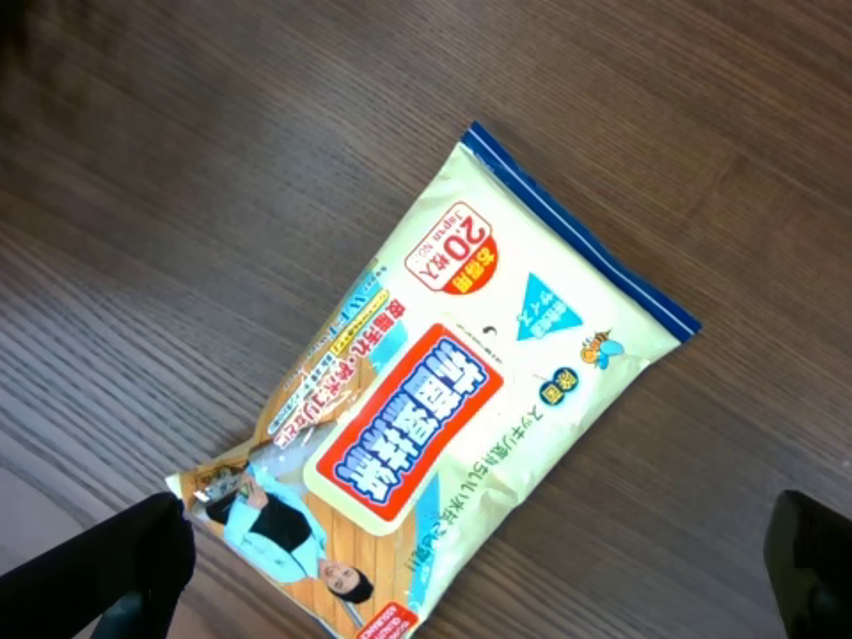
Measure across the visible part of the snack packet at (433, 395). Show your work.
Actual size ≈ 20.9 cm
Endpoints: (269, 578), (584, 229)
Size in pixels = sqrt((584 - 269)^2 + (578 - 229)^2) = 470 px
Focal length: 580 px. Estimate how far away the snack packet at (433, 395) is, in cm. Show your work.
Distance from the camera = focal length * actual size / size in pixels = 580 * 20.9 / 470 = 25.8 cm
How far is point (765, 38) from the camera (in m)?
0.26
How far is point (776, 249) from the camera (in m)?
0.28
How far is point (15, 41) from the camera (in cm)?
27.2
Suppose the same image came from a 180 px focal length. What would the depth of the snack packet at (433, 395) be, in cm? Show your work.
Distance from the camera = focal length * actual size / size in pixels = 180 * 20.9 / 470 = 8.0 cm
